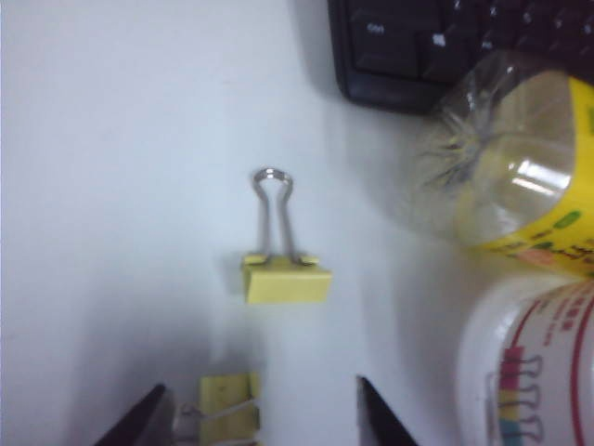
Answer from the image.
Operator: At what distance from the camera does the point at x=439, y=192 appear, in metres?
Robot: 0.158 m.
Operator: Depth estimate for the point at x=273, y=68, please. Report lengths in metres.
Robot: 0.169 m.
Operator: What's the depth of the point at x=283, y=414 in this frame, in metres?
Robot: 0.126 m.
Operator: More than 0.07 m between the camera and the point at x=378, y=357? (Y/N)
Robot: Y.
